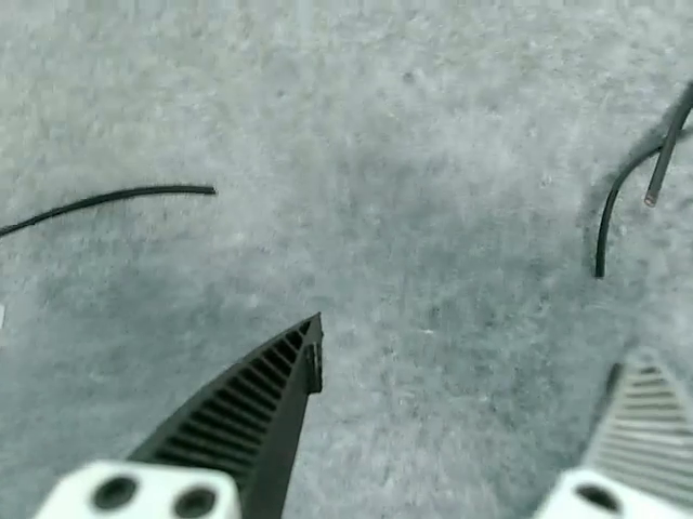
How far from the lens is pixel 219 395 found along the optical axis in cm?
9.8

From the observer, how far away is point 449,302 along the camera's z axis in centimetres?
23.1

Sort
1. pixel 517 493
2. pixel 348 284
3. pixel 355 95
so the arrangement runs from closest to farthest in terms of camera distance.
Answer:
pixel 517 493, pixel 348 284, pixel 355 95

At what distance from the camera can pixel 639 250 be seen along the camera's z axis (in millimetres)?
225

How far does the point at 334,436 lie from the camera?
8.70 inches

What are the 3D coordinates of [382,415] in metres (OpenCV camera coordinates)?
(0.016, 0.070, 0.220)

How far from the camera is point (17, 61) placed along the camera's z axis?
32.0cm

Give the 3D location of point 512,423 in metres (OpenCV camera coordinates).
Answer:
(0.072, 0.071, 0.212)

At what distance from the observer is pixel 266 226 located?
258 millimetres

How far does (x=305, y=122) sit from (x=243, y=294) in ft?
0.334

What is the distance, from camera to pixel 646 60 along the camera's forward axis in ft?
0.832

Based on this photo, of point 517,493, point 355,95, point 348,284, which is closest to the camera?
point 517,493

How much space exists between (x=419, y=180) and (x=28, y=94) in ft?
0.832

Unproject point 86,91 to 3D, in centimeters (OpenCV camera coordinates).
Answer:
(-16.1, -10.4, 30.3)

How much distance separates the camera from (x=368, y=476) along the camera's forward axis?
0.701ft

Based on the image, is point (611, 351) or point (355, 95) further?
point (355, 95)

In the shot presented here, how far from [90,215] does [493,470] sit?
245 millimetres

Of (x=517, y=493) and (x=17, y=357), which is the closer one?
(x=517, y=493)

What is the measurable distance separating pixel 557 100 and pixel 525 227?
0.238ft

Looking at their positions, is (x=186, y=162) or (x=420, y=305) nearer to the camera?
(x=420, y=305)

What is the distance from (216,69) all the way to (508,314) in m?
0.216

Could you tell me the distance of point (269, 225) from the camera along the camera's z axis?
25.7 centimetres

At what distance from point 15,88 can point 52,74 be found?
0.087ft
